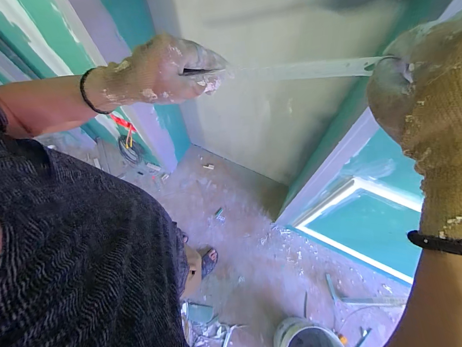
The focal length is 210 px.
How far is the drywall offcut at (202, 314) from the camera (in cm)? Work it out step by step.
Opposite edges: (187, 313), (213, 313)
Actual size ≈ 16.6 cm
Apparent size = 213 - 187 = 26 px
Depth = focal length * actual size / apparent size = 210 * 16.6 / 26 = 134.1 cm
